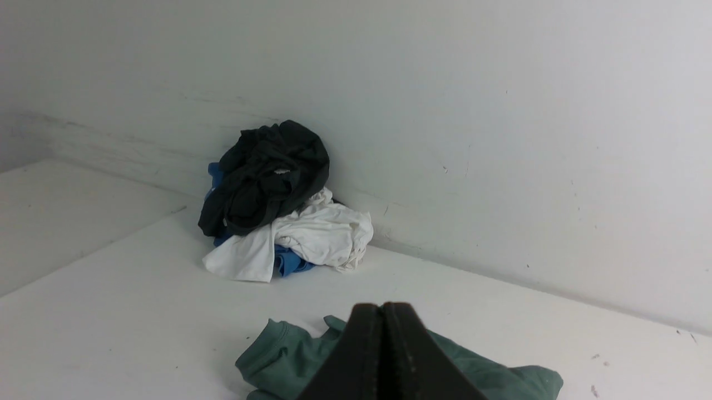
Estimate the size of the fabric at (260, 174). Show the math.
Actual size ≈ 25.6 cm
Edge pixels: (203, 205), (321, 143)
Size in pixels = √((321 - 203)² + (205 - 143)²) = 133 px
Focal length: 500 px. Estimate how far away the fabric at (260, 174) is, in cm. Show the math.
Depth = focal length × actual size / size in pixels = 500 × 25.6 / 133 = 96.2 cm
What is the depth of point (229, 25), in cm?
93.4
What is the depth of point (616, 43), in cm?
64.5
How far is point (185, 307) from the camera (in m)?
0.790
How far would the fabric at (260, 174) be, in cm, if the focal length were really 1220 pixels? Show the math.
Depth = focal length × actual size / size in pixels = 1220 × 25.6 / 133 = 234.8 cm
